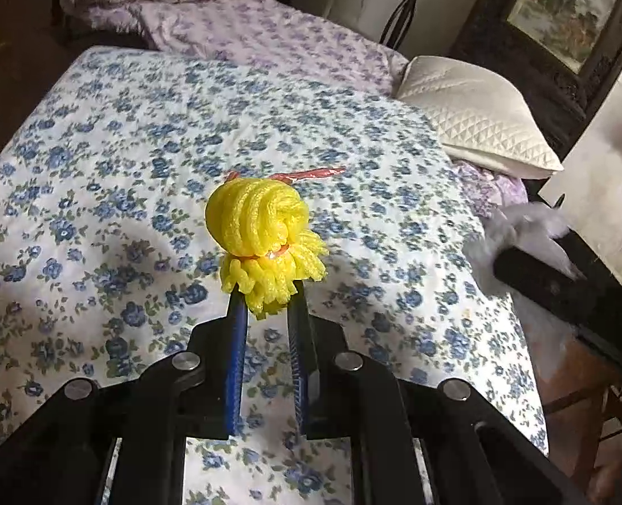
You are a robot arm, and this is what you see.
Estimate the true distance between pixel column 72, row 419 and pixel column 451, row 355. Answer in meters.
0.255m
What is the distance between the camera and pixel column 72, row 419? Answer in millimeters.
55mm
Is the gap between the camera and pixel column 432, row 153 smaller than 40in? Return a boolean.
True
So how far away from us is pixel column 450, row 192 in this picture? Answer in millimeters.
377mm
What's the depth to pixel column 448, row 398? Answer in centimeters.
7.1cm
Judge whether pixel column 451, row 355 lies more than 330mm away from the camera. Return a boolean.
False
